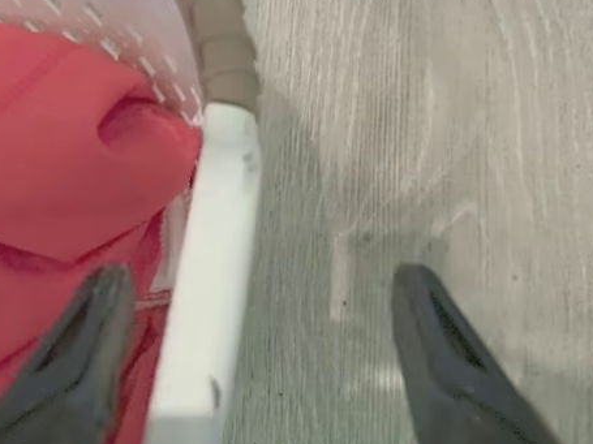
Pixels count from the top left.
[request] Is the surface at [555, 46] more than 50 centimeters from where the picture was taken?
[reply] no
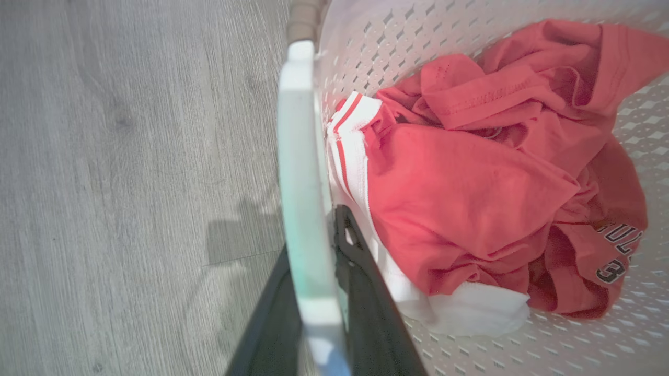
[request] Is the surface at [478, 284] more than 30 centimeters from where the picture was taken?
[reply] no
